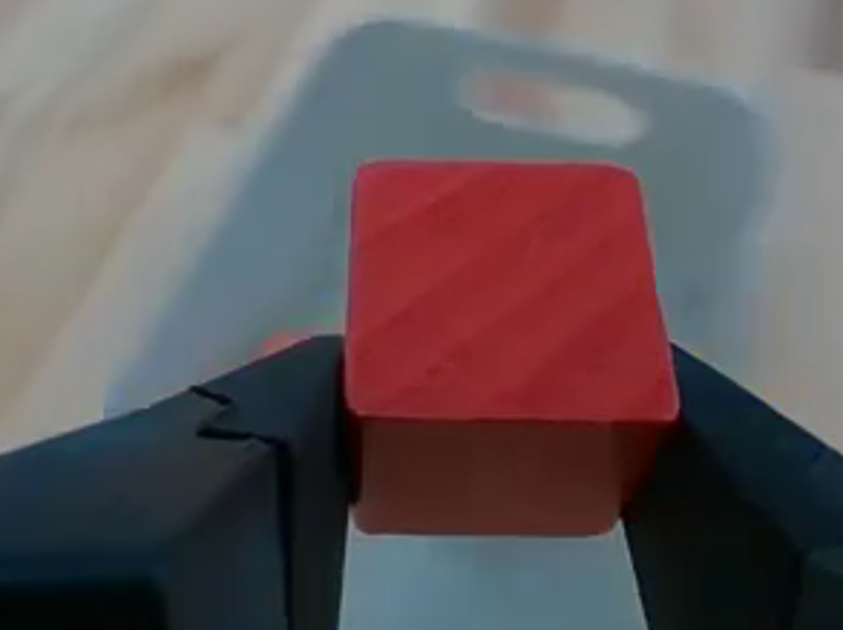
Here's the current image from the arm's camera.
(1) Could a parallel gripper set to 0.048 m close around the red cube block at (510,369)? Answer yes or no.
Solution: yes
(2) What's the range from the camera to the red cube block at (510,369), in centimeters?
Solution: roughly 8.7 cm
